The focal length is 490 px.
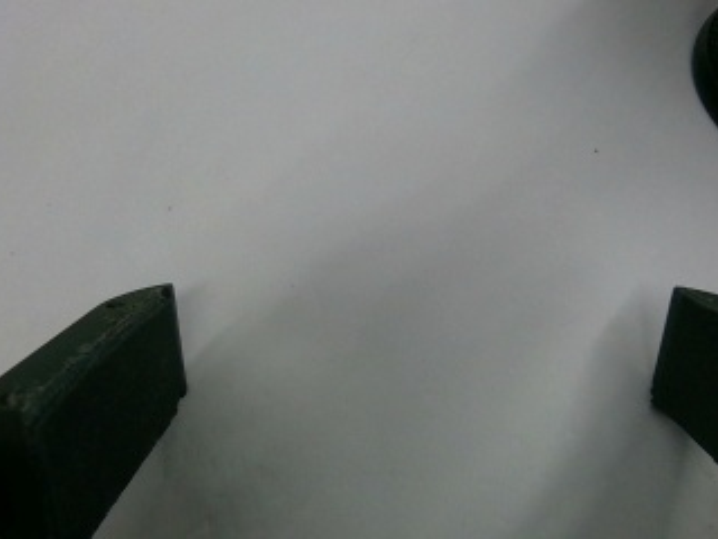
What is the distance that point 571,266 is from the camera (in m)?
0.109

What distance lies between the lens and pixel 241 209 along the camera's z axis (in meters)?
0.120

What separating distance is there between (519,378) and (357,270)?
0.137ft

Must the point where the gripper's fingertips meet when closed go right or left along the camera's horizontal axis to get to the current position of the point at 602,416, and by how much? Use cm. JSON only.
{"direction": "right", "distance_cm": 3.5}

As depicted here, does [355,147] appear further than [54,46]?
No

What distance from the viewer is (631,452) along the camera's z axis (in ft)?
0.300

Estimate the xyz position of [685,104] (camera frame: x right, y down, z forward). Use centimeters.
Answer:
(8.9, -4.5, 12.8)

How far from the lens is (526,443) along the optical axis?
0.093 m

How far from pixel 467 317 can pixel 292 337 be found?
0.038 meters

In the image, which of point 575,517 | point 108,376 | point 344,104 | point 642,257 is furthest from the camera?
point 344,104

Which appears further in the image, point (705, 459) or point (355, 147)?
point (355, 147)

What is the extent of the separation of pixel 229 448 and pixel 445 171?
0.263ft

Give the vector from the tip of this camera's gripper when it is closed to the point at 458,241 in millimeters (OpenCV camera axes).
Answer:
(10, -14, 0)

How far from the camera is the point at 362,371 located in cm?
10.1

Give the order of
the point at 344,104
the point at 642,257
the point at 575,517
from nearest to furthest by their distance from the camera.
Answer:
the point at 575,517 → the point at 642,257 → the point at 344,104

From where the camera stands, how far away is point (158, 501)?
92 millimetres

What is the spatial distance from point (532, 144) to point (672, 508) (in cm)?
8.6

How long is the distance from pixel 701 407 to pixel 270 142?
10.9 cm

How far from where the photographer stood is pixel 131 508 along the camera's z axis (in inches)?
3.62

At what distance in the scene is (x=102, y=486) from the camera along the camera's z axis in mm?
64

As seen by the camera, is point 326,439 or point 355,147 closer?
point 326,439

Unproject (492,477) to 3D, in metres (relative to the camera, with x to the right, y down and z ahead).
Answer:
(0.025, 0.039, 0.091)

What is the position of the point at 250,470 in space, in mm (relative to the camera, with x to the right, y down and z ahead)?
(-21, 39, 94)

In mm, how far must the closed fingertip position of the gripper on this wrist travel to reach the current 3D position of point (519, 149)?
49

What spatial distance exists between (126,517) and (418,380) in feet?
0.199

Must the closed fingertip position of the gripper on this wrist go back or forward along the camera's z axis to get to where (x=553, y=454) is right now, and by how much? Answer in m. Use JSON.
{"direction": "back", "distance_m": 0.021}

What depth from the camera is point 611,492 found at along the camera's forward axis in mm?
88
